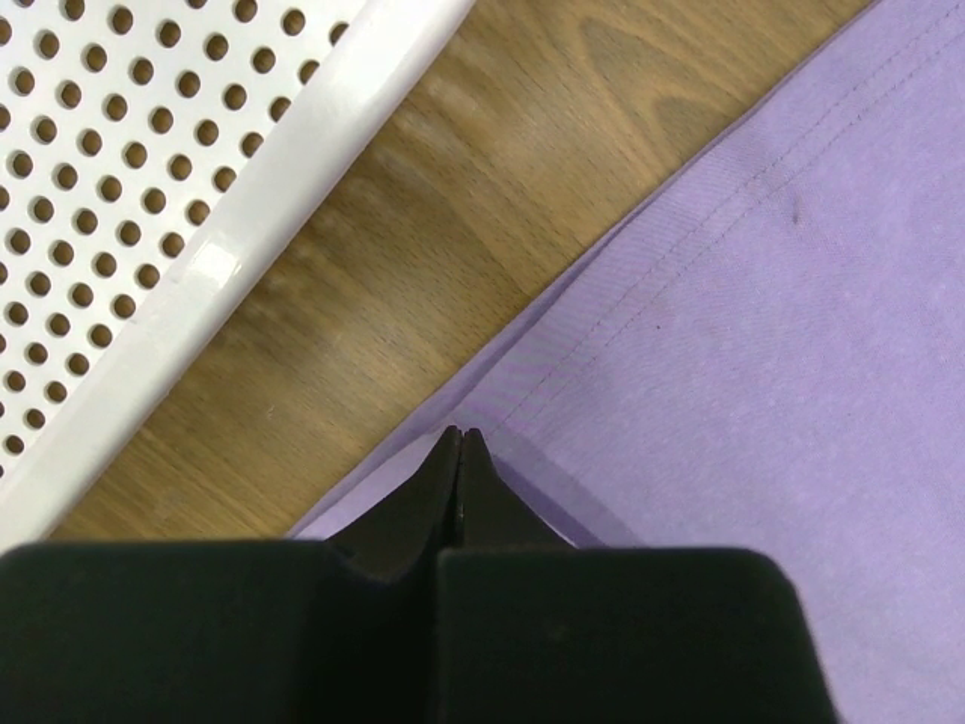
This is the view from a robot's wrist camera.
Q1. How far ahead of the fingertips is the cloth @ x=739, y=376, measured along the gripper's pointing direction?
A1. Approx. 0.025 meters

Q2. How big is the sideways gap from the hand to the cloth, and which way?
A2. Right 0.079 meters

